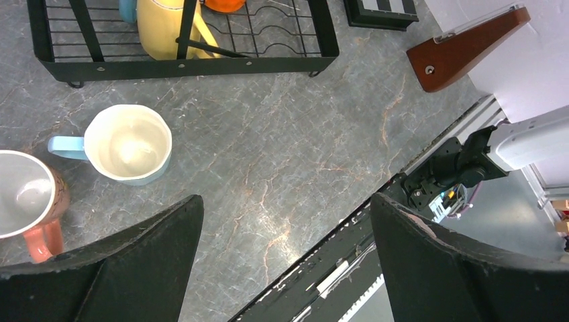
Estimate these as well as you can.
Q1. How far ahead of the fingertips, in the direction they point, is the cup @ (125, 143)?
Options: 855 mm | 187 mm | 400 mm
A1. 187 mm

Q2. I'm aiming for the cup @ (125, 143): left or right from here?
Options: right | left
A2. left

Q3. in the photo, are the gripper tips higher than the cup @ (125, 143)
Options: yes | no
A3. no

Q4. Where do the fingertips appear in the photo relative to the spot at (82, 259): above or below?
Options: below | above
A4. above

